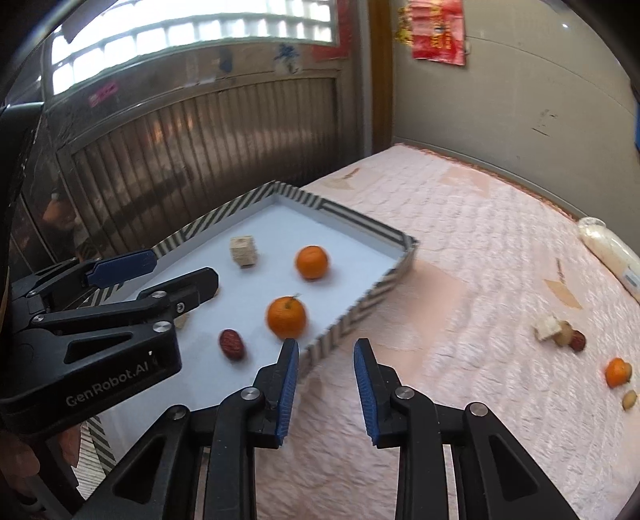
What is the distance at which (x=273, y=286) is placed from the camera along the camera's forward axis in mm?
235

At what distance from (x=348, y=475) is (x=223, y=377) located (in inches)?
4.61

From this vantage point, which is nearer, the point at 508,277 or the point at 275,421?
the point at 275,421

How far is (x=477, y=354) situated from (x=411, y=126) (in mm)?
748

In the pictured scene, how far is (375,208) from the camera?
1.081ft

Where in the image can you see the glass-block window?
[191, 40]

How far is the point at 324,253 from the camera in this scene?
22.7cm

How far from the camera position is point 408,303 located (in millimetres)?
213

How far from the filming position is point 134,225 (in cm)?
31.0

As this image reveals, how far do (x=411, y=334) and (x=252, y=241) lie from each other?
18.1cm

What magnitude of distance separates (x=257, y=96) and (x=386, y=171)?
0.295m

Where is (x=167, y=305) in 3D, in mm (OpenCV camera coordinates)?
(-66, 9, 92)

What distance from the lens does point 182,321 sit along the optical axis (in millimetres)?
205

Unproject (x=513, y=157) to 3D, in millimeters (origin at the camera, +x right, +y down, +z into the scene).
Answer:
(544, -361, 469)

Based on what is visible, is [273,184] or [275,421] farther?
[273,184]

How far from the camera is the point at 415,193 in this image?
1.179 feet

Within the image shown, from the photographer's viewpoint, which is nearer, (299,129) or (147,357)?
(147,357)

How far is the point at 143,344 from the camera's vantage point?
6.3 cm
